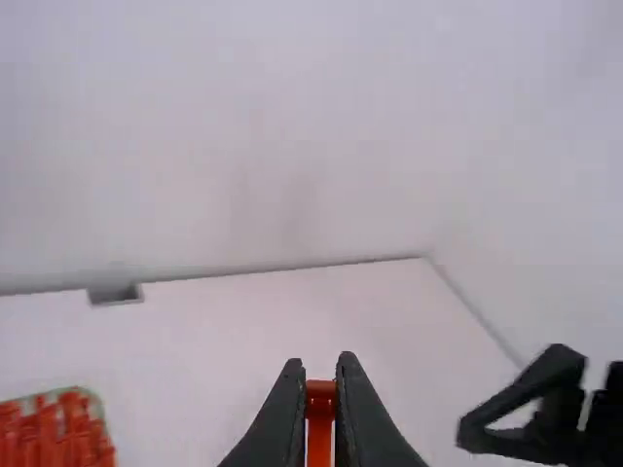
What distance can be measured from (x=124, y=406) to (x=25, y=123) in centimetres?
29.6

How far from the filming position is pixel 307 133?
52.3 centimetres

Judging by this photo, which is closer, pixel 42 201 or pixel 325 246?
pixel 42 201

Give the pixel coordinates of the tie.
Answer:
(320, 421)

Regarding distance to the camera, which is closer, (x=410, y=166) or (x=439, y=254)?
(x=410, y=166)

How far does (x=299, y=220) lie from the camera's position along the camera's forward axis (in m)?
0.655

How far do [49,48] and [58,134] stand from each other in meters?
0.079

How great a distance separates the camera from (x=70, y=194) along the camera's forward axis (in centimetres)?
40.0

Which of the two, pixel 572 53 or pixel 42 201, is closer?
pixel 42 201

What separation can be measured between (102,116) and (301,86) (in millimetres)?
224

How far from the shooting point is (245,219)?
578mm

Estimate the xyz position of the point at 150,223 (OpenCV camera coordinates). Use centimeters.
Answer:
(-21.7, -1.8, 48.5)

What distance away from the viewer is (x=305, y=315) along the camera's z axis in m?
0.653

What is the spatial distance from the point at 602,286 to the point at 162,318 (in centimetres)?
83.4

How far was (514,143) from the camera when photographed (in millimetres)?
886

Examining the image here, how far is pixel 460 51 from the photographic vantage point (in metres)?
0.572

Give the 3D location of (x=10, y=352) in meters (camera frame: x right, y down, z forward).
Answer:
(-0.319, 0.119, 0.387)

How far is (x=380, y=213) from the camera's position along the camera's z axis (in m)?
0.789
